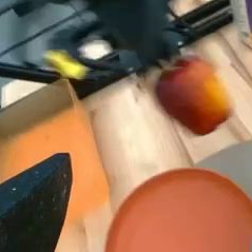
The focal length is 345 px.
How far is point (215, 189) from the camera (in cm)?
44.5
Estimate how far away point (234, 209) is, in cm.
42.1
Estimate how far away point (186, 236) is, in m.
0.42
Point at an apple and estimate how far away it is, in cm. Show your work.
Position in the image: (192, 95)
Edge pixels: (172, 66), (218, 126)
Size in the image = √((218 - 172)² + (126 - 66)²) = 76 px
Actual size ≈ 7.7 cm
Distance from the camera = focal length · actual size / size in the image = 345 · 7.7 / 76 = 35.0 cm
